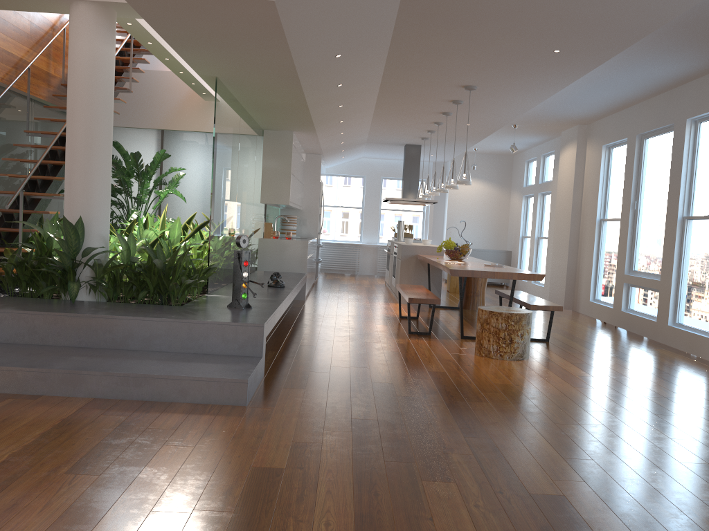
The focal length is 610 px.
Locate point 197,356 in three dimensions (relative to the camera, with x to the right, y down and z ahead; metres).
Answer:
(-1.01, 0.58, 3.94)

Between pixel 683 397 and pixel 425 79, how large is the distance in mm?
3641

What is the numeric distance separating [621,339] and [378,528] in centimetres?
522

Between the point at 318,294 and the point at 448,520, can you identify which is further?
the point at 318,294

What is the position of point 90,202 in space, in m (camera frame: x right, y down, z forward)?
(-1.98, -0.48, 4.60)

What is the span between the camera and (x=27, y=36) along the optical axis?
6.54 meters

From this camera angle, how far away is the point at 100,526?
204 cm

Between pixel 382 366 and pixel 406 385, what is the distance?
0.55 m

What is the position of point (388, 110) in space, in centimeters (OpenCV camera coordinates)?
(43, -195, 775)

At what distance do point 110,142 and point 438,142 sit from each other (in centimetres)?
649

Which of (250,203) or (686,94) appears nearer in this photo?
(686,94)

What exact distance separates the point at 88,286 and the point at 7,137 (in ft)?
9.50

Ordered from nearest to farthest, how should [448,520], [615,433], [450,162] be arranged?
[448,520], [615,433], [450,162]

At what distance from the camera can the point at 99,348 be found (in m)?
4.00

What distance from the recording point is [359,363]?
4702 millimetres

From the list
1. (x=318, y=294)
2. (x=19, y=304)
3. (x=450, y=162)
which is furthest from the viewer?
(x=450, y=162)

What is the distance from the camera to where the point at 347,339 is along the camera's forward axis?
568 centimetres

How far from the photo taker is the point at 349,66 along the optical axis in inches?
207

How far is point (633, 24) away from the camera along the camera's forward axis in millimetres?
4180

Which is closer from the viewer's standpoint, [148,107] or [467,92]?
[467,92]

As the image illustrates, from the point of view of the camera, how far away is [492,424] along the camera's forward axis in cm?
337

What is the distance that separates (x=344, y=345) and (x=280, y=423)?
2209mm

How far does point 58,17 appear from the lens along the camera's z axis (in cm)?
719
